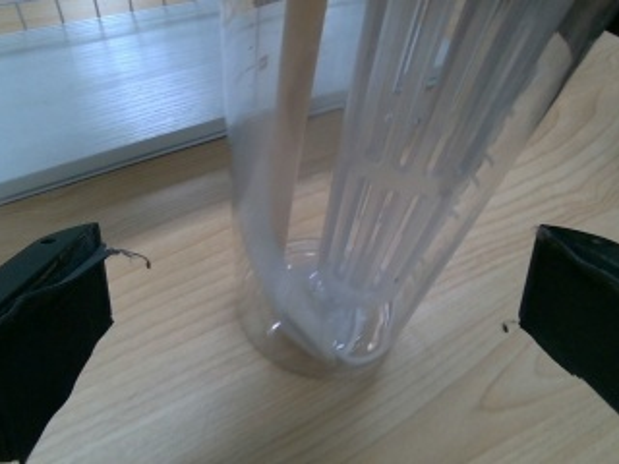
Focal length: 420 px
What's nearer the camera in this picture, point (x=225, y=285) or point (x=130, y=374)?
Point (x=130, y=374), it seems.
What distance separates point (x=275, y=348) from the camera? Round it.
Roughly 0.17 m.
What is the distance between the camera and point (x=231, y=163)? Round it.
Around 0.24 m.
What's the distance from my viewpoint to point (x=188, y=290)? Round it.
I'd estimate 0.18 m.
What depth does the camera see point (x=169, y=374) at? Round it.
Approximately 0.16 m.
How far is point (x=169, y=242) from where the picture was taken? Round it.
It's roughly 0.20 m from the lens.
